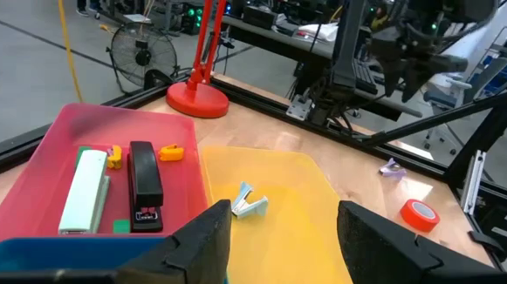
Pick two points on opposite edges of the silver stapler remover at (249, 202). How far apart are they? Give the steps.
Real span: about 4.8 cm
Endpoints: (236, 197), (266, 210)
Apparent span = sqrt((266 - 236)^2 + (210 - 197)^2) = 33 px
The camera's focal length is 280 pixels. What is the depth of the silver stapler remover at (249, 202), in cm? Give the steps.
Depth = focal length * real span / apparent span = 280 * 4.8 / 33 = 40.7 cm
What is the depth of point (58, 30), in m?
3.25
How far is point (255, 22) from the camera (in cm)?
101.2
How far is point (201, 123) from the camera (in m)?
0.61
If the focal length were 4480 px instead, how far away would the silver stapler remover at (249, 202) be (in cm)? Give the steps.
Depth = focal length * real span / apparent span = 4480 * 4.8 / 33 = 651.6 cm
